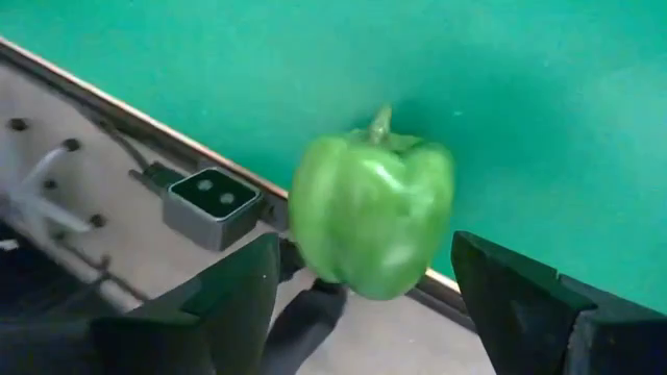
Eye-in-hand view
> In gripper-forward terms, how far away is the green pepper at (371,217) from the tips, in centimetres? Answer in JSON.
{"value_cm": 3.0}
